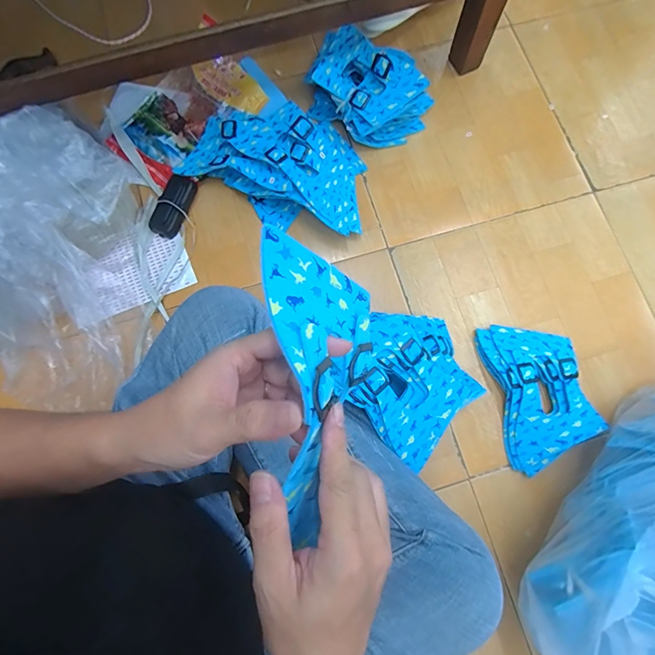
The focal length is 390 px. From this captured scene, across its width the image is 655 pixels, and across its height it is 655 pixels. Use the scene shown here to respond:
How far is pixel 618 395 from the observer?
0.637m

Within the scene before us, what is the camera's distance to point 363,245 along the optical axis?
700 mm

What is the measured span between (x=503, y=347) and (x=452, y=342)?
7.9 centimetres

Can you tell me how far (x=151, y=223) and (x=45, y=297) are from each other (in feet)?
0.672

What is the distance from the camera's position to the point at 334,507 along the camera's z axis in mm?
212

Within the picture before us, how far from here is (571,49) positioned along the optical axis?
80.4 cm

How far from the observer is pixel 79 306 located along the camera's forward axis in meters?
0.624

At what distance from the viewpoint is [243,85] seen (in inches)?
28.01

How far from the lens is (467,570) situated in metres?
0.423

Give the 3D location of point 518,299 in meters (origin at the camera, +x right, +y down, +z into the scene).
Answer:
(0.330, -0.048, 0.680)

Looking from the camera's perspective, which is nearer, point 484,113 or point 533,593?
point 533,593

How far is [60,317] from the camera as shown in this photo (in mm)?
652

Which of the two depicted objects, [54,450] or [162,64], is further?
[162,64]

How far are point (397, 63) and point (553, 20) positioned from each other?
17.14 inches

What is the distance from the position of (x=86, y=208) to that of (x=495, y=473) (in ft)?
2.512

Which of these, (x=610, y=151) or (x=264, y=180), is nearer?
(x=264, y=180)

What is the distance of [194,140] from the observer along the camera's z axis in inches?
28.32

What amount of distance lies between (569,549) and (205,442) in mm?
470

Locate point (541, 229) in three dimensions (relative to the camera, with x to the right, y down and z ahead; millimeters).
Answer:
(386, -176, 711)

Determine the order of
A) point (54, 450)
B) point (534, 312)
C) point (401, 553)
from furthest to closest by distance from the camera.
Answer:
point (534, 312), point (401, 553), point (54, 450)

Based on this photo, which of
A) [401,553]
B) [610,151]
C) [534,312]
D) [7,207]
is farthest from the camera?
[610,151]

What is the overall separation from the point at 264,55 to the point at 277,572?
88.5 centimetres

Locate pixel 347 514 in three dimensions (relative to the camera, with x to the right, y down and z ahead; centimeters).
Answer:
(1.0, 10.0, 21.1)
